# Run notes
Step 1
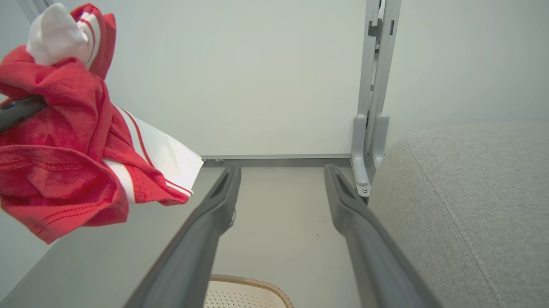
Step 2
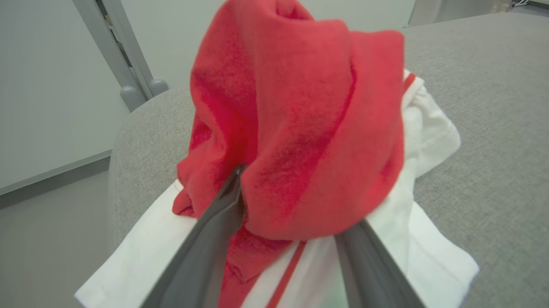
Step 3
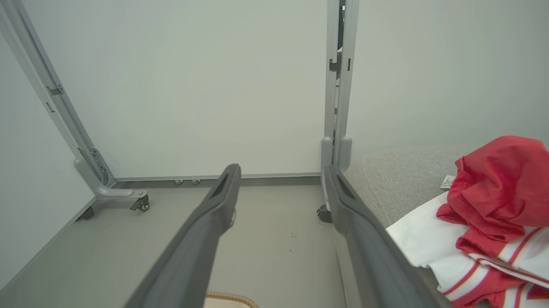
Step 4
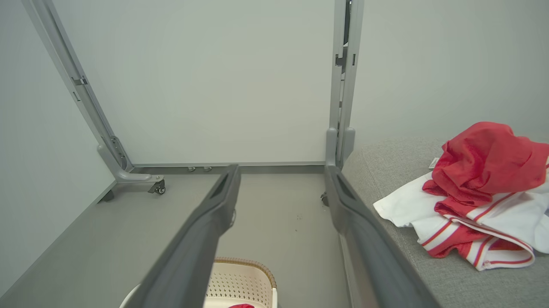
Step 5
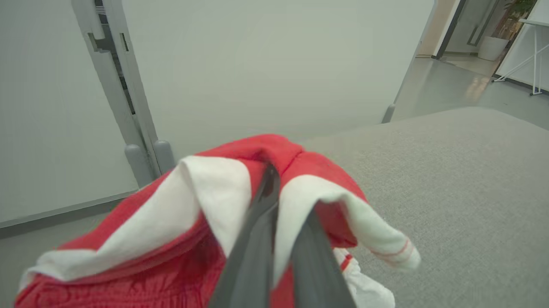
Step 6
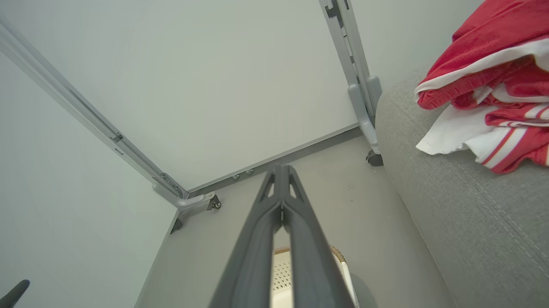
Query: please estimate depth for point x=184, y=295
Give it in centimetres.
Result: approx. 73.5 centimetres
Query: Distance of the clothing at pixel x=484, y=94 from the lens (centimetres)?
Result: approx. 24.0 centimetres
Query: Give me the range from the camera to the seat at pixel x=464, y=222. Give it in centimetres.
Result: approx. 23.1 centimetres
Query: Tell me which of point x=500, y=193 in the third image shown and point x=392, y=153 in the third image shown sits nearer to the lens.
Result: point x=500, y=193 in the third image shown
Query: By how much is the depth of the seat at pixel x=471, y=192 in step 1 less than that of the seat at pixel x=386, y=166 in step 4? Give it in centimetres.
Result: 16.3 centimetres
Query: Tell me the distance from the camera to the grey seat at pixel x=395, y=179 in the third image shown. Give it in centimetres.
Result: approx. 36.9 centimetres
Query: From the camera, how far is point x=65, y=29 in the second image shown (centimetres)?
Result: approx. 39.2 centimetres
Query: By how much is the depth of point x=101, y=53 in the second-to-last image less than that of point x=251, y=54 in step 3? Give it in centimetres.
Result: 23.4 centimetres
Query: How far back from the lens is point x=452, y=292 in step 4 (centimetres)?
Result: approx. 22.0 centimetres
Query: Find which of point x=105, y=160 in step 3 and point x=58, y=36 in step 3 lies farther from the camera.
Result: point x=105, y=160 in step 3
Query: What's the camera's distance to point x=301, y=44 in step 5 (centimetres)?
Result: approx. 58.5 centimetres
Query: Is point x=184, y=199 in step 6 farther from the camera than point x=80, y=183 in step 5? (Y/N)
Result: Y
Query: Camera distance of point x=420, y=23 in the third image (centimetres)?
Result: approx. 57.1 centimetres
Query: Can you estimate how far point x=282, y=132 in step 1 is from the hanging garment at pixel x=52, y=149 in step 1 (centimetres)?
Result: approx. 66.4 centimetres
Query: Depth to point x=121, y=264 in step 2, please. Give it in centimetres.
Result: approx. 14.3 centimetres
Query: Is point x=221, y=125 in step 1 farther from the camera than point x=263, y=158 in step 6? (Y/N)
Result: N
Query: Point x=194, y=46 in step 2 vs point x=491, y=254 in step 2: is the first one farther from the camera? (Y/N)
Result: Y
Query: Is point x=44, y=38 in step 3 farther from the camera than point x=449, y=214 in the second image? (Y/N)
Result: Y
